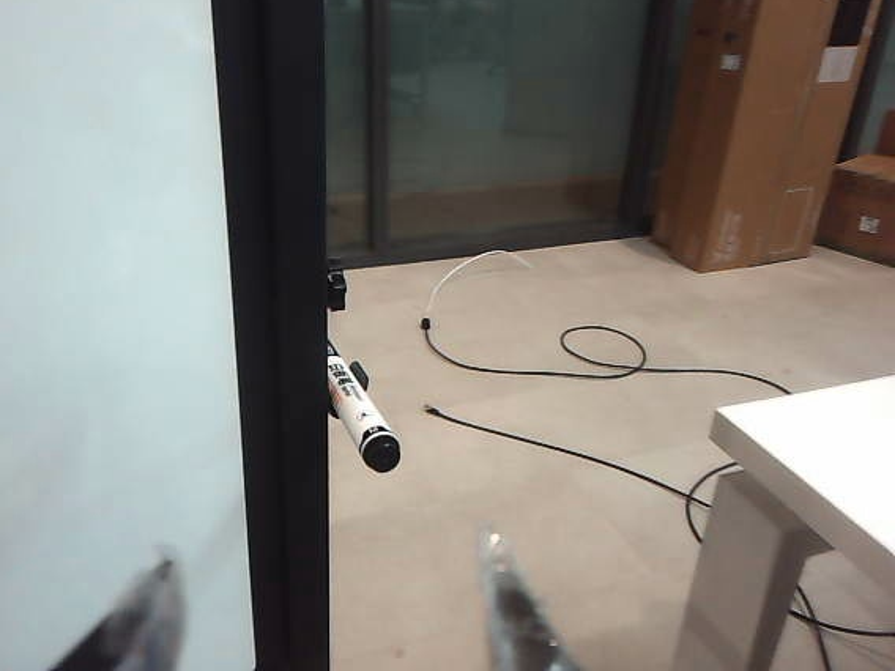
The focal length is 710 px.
(1) Hey, is the whiteboard at (44, 229) within 29 centimeters of your fingertips right now?
Solution: yes
(2) What is the remaining forward travel for the fingers to reach the pen at (361, 411)?
Solution: 16.4 centimeters along the approach axis.
(3) For this frame, decide whether the end effector is aligned with the pen at (361, 411) to within 5 centimeters.
Solution: no
